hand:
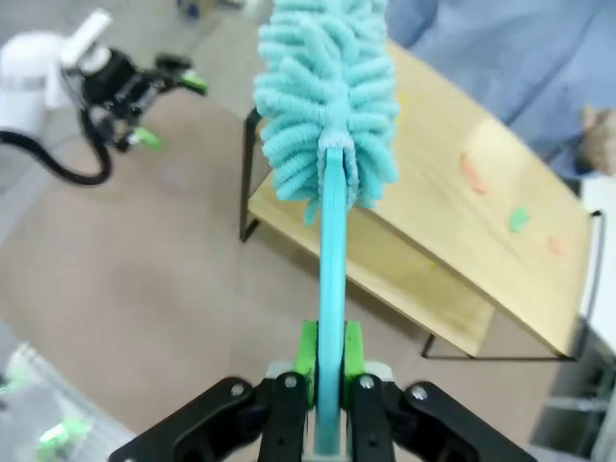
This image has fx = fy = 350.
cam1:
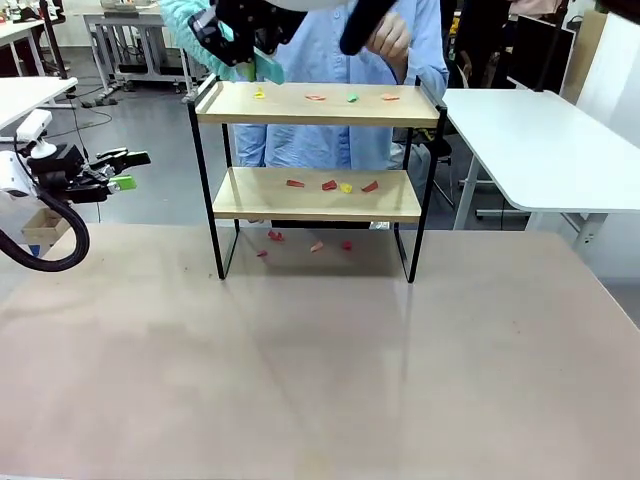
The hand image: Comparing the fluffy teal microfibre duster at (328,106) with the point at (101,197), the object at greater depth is the point at (101,197).
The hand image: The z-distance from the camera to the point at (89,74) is 32.2 centimeters.
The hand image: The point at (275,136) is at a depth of 13.4 centimeters.
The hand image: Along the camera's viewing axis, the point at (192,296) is 55.9 centimeters out.
